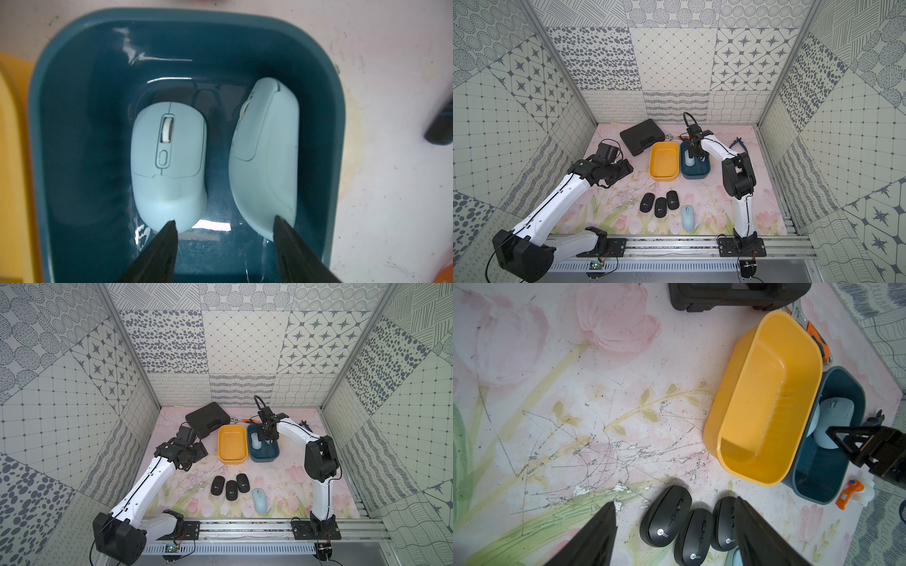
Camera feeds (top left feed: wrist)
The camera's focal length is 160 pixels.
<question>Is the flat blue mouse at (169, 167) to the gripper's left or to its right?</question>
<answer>Left</answer>
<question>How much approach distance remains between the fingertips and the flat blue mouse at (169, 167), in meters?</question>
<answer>0.029 meters</answer>
